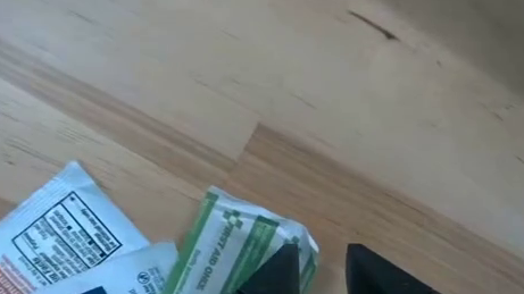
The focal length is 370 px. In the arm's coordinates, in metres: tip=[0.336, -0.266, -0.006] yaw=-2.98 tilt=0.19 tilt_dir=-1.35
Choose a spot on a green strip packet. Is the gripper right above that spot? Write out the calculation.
Green strip packet: pixel (225, 253)
Going straight down, the gripper lands at: (327, 255)
Error right in the image ≈ -0.030 m
Error up in the image ≈ 0.002 m
Image right, in the arm's axes = (cos(yaw), sin(yaw)) = (cos(-2.98), sin(-2.98)) = (-0.987, -0.161)
Image up, in the arm's axes = (-sin(yaw), cos(yaw)) = (0.161, -0.987)
Move = error right * image right + error up * image up = -0.030 * (-0.987, -0.161) + 0.002 * (0.161, -0.987) = (0.030, 0.003) m
Goal = tip + move = (0.336, -0.266) + (0.030, 0.003) = (0.366, -0.263) m
Length of the move = sqrt(0.030^2 + 0.003^2) = 0.030 m
Lined up (within 0.02 m)? 0.030 >= 0.02, so no
